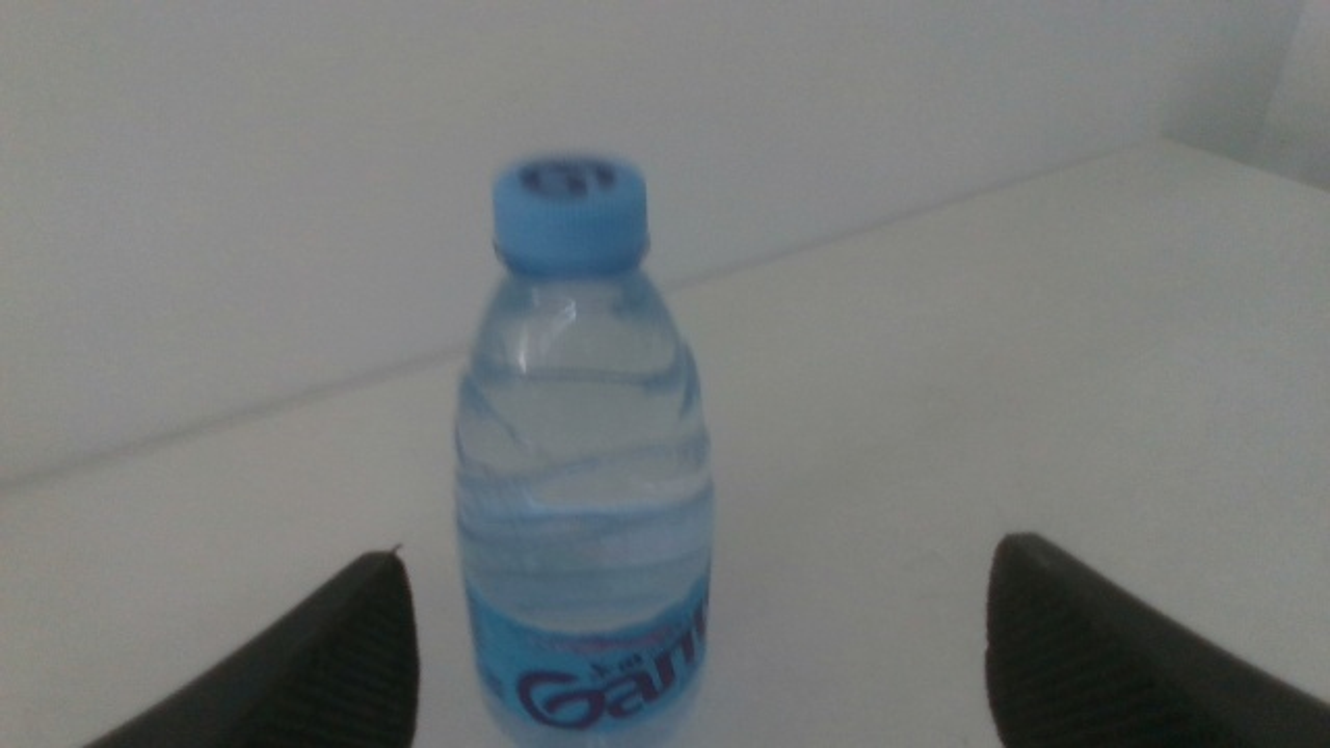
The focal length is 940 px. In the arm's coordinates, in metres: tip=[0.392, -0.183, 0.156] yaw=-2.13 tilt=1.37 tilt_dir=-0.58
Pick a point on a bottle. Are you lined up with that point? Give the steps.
Bottle: at (587, 478)
Spot straight below the gripper: below the picture
Gap right in the picture ≈ -0.020 m
Gap up in the picture ≈ 0.079 m
Picture right, in the arm's axes = (cos(yaw), sin(yaw)) = (cos(-2.13), sin(-2.13)) = (-0.531, -0.848)
Picture up, in the arm's axes = (-sin(yaw), cos(yaw)) = (0.848, -0.531)
Move = gap right × picture right + gap up × picture up = -0.020 × (-0.531, -0.848) + 0.079 × (0.848, -0.531) = (0.078, -0.025) m
Target = tip + move = (0.392, -0.183) + (0.078, -0.025) = (0.470, -0.208) m
Length of the move = √(0.078² + (-0.025)²) = 0.082 m
Lined up (within 0.02 m)? 0.082 ≥ 0.02, so no
